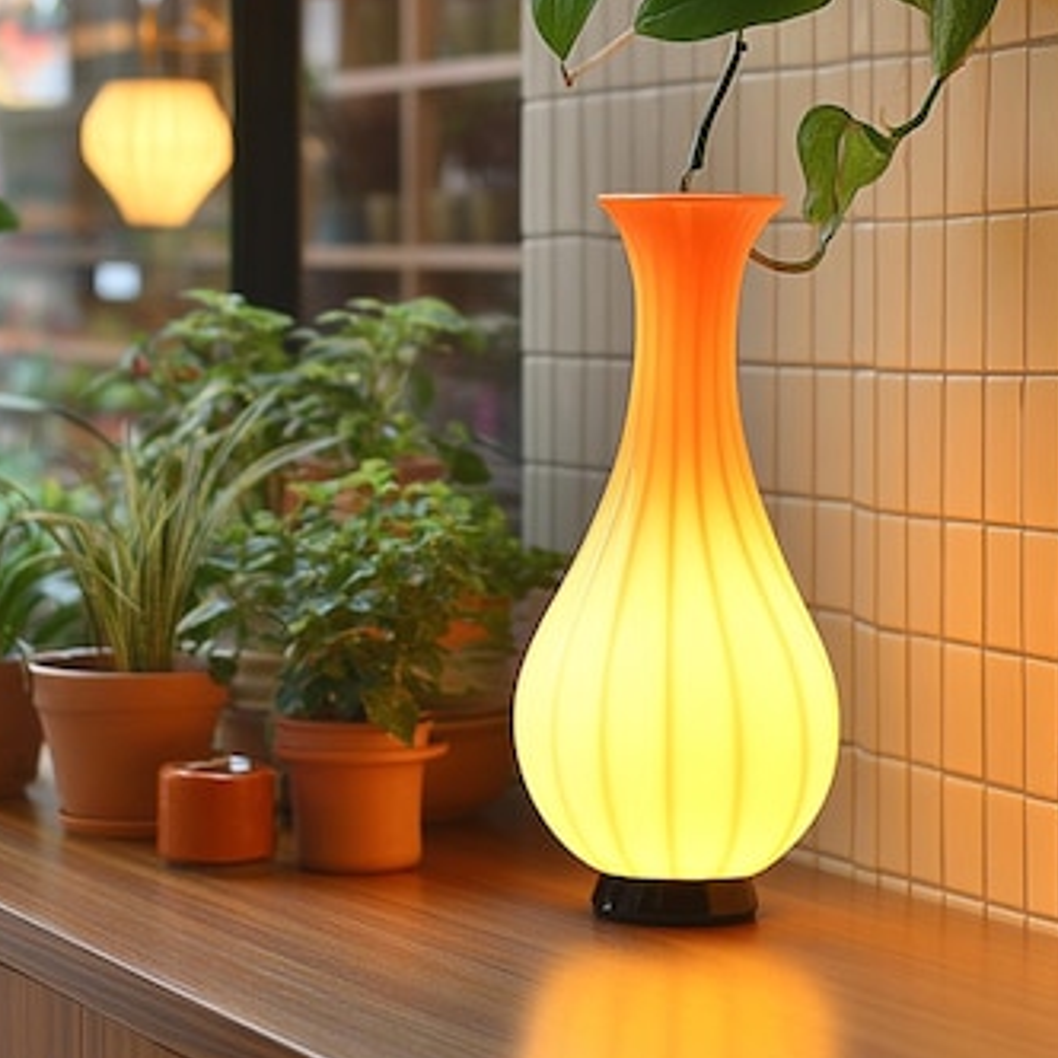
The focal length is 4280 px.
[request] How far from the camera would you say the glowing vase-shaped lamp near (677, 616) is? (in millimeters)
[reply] 2391 mm
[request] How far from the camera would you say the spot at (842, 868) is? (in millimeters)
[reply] 2631 mm
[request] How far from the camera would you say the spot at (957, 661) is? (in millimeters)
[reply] 2514 mm
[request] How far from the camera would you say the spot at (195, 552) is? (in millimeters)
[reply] 2776 mm
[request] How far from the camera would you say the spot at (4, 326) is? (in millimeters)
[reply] 3597 mm
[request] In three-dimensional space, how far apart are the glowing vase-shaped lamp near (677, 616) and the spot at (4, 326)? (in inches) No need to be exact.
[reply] 52 in
